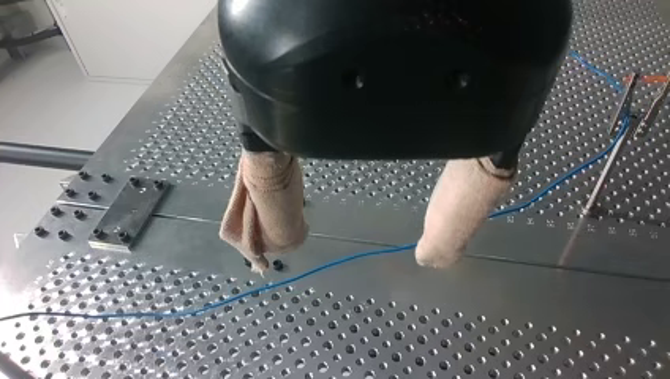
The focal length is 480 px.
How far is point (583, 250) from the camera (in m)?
0.477
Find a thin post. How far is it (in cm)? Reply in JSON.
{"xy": [606, 168], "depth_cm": 46.6}
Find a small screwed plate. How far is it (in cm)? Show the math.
Position in the image: (127, 213)
Edge pixels: (106, 249), (152, 180)
Apparent size = √((152 − 106)² + (249 − 180)²) = 83 px
Real size ≈ 9.8 cm
Distance = focal length × real size ÷ apparent size = 480 × 9.8 ÷ 83 = 56.7 cm
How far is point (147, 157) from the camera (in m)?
0.606
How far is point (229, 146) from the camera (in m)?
0.616
